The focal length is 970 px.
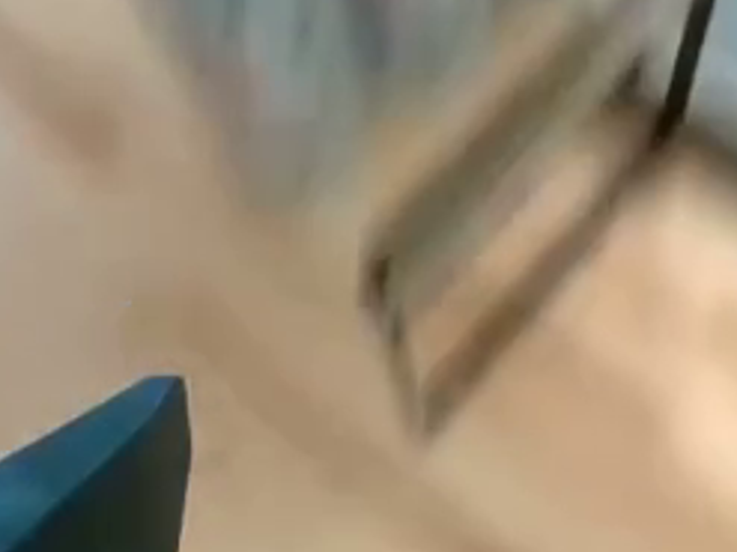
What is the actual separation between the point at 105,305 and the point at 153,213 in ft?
0.19

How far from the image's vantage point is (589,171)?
0.51 metres

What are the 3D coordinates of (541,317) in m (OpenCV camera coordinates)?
(0.086, 0.021, 0.482)

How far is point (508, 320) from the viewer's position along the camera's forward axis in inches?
19.05

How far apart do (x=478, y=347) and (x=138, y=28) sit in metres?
0.29

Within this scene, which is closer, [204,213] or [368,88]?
[368,88]

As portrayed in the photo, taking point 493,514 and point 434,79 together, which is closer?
point 434,79

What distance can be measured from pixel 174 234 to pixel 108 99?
104mm

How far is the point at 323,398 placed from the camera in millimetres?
482

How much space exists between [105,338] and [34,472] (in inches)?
17.49

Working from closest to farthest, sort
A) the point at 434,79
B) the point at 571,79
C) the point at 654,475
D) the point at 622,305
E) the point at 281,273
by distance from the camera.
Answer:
the point at 571,79
the point at 434,79
the point at 654,475
the point at 622,305
the point at 281,273

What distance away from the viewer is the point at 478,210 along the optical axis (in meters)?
0.33

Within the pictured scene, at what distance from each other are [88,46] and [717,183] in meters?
0.38

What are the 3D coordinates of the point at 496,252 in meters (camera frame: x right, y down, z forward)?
(0.067, -0.012, 0.501)

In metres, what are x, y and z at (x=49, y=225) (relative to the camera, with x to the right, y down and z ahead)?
(-0.176, -0.028, 0.547)

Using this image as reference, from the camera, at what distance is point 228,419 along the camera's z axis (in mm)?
485

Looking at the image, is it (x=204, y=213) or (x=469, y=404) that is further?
(x=204, y=213)

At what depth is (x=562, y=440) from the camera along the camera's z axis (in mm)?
456

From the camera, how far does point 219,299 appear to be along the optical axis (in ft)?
1.68

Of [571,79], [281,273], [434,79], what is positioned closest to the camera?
[571,79]

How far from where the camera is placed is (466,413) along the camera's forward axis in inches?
18.40

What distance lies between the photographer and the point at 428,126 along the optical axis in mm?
364

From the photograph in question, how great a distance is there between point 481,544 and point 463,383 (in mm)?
77
